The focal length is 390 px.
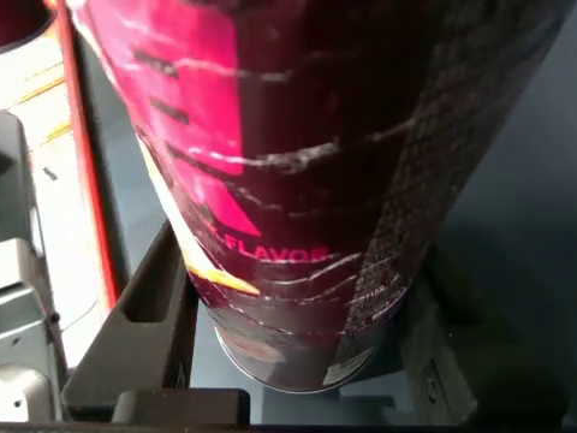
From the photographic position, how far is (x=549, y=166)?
18.9 cm

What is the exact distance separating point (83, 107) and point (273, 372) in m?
0.212

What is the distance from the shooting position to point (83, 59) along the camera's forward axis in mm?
264

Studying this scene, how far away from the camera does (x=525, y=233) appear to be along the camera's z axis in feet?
0.574

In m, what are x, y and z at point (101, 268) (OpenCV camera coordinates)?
(-0.088, 0.025, 0.180)

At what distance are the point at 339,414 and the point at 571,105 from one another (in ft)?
0.614

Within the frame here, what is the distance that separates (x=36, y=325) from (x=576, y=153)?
0.404 meters

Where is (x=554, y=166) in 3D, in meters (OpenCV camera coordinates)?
(0.123, -0.023, 0.189)

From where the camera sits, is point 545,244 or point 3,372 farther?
point 3,372

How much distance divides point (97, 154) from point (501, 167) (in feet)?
0.695

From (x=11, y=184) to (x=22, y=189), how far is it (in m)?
0.013

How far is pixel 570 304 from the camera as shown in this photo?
6.29 inches

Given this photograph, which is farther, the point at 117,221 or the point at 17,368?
the point at 17,368

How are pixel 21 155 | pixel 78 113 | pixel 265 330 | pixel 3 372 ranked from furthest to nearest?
pixel 21 155 > pixel 3 372 > pixel 78 113 > pixel 265 330

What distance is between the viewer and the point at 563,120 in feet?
0.657

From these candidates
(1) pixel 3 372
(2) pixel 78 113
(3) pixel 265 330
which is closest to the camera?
(3) pixel 265 330

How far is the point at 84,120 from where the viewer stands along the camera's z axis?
232 millimetres

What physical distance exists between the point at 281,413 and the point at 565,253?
133 mm

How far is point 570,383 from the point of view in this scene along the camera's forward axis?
0.147m

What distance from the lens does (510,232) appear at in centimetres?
17.6

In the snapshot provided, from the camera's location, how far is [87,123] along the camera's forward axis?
231 millimetres

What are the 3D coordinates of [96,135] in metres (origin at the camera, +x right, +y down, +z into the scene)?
(-0.114, -0.048, 0.225)

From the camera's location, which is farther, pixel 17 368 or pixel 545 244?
pixel 17 368
